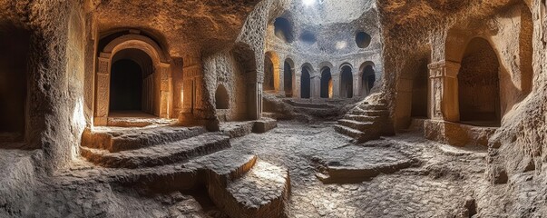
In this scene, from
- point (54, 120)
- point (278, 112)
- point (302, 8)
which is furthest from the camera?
point (302, 8)

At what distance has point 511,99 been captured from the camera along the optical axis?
6.13 meters

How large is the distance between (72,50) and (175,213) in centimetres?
365

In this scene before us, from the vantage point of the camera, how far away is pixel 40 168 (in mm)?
3906

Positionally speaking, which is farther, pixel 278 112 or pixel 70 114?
pixel 278 112

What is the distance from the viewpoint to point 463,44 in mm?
7320

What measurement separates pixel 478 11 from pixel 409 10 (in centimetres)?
172

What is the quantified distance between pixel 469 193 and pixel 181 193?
15.9ft

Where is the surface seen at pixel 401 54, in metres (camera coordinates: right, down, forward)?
(4.19, -1.80, 8.91)

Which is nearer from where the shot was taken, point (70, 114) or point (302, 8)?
point (70, 114)

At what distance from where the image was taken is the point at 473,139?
6.43m

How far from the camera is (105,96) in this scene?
8305 millimetres

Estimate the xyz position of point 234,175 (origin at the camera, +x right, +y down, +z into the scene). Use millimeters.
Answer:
(-679, 1160, 4734)

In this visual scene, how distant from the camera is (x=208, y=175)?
15.6ft

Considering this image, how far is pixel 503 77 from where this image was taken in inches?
256

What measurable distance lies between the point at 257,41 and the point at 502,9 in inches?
294

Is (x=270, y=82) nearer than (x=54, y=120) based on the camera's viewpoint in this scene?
No

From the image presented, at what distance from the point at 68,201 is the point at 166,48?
6856 mm

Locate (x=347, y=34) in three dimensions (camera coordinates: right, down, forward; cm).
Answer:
(584, -587, 2134)

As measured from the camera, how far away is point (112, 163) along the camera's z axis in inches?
183

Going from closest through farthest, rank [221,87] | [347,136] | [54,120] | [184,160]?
1. [54,120]
2. [184,160]
3. [347,136]
4. [221,87]

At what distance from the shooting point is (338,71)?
21.7 meters

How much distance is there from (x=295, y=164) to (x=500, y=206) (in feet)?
12.5
